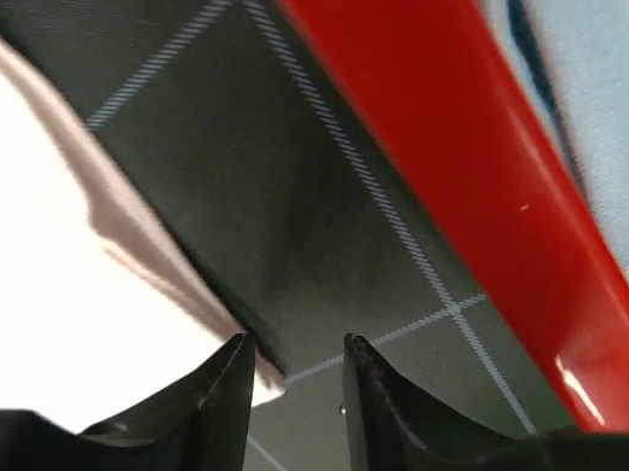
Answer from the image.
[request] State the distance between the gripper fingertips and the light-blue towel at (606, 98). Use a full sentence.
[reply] Distance from the claw tips to the light-blue towel at (606, 98) is estimated at 10.1 centimeters.
